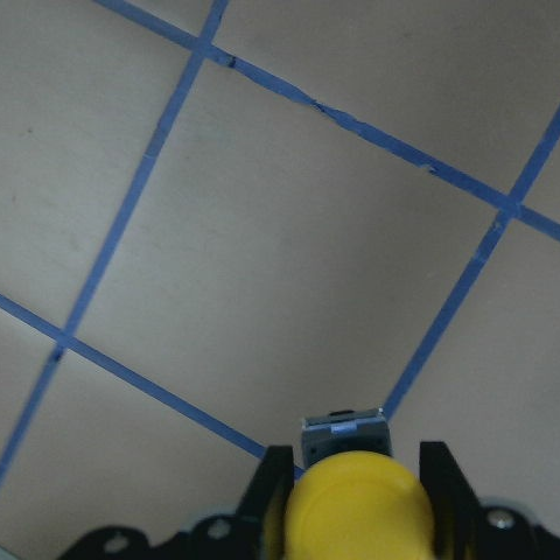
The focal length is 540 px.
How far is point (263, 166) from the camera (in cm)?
38.3
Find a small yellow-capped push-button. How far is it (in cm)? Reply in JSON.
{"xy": [358, 506], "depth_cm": 13.6}
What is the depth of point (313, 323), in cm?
39.2
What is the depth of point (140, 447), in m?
0.426
